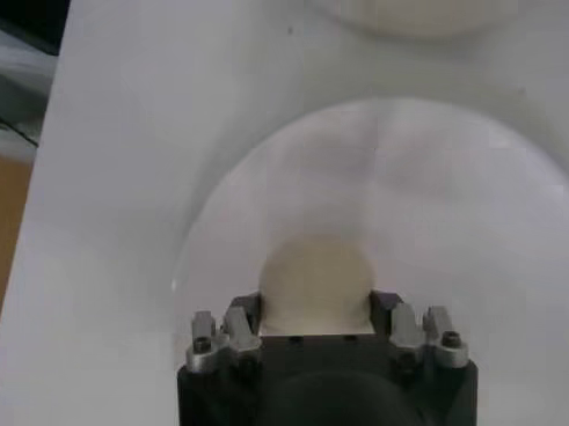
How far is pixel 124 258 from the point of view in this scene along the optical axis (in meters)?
0.286

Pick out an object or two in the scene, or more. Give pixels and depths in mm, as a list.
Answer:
- small cream-white steamed baozi [315, 280]: 229 mm

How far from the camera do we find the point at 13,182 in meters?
1.077

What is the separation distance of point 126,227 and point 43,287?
0.242 feet

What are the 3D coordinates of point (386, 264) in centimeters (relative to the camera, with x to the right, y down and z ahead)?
(7.7, 3.9, 28.2)

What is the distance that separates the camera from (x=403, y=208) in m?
0.282

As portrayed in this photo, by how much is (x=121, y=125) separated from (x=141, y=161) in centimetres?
3.1

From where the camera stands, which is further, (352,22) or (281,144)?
(352,22)

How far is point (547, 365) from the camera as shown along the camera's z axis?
0.273 m

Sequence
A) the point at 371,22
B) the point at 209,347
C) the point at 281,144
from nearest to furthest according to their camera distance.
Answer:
the point at 209,347 < the point at 281,144 < the point at 371,22

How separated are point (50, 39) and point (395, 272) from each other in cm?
80.2

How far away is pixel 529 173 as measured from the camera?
268mm

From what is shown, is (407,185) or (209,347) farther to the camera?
(407,185)

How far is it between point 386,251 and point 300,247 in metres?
0.082

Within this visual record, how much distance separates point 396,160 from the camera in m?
0.277

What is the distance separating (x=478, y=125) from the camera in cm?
26.7

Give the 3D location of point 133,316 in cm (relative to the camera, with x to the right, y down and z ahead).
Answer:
(-11.0, 7.6, 28.3)

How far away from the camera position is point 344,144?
27.0cm
